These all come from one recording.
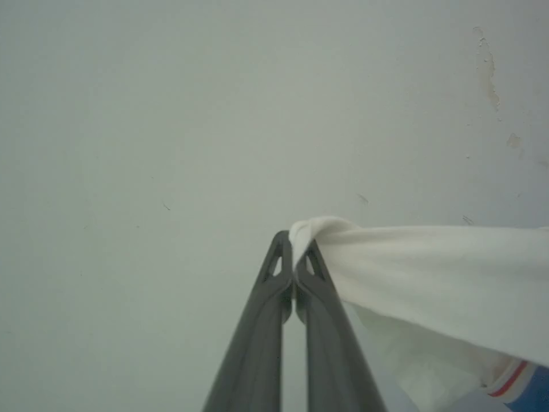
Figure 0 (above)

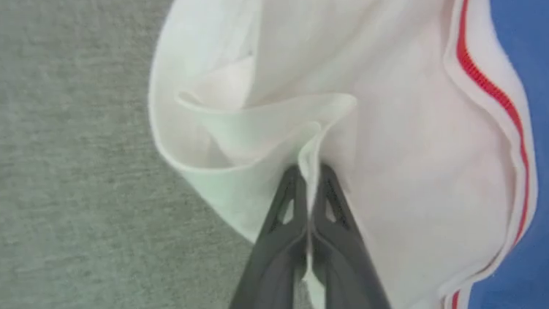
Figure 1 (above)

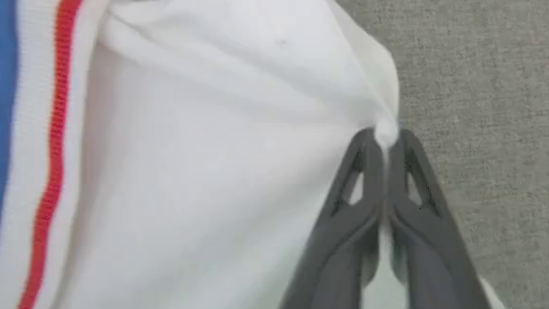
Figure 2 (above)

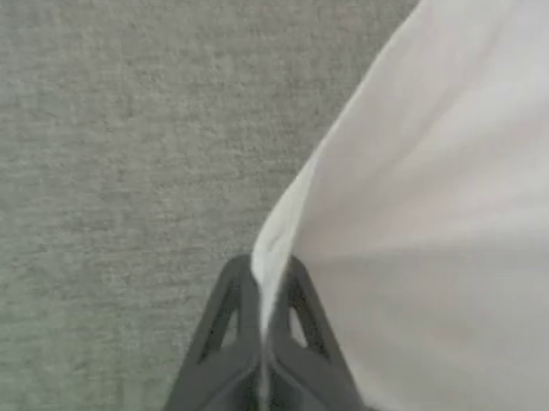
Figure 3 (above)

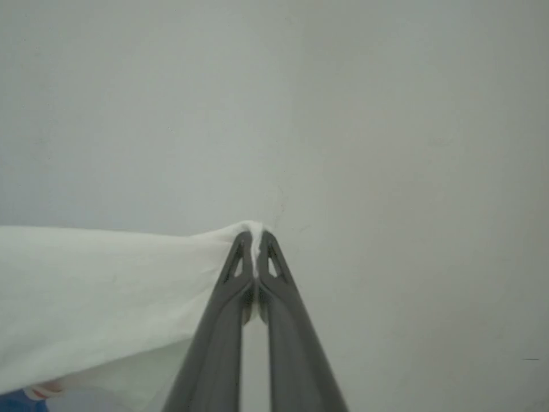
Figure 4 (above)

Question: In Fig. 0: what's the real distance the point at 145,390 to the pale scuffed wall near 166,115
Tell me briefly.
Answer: It's about 28.5 cm.

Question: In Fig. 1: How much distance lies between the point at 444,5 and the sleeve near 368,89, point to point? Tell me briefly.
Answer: It comes to 3.4 cm.

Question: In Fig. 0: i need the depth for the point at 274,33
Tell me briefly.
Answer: I'd say 27.6 cm.

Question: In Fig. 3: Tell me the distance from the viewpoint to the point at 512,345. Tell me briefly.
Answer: Close to 11.8 cm.

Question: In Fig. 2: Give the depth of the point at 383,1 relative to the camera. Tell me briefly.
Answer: That's 16.1 cm.

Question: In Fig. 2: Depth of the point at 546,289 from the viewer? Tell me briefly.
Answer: It's 14.4 cm away.

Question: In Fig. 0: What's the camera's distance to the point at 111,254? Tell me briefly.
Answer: Depth: 28.8 cm.

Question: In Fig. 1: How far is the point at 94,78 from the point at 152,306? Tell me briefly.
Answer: Around 6.7 cm.

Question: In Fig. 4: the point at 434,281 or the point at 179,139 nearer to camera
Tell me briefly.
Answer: I'd say the point at 179,139.

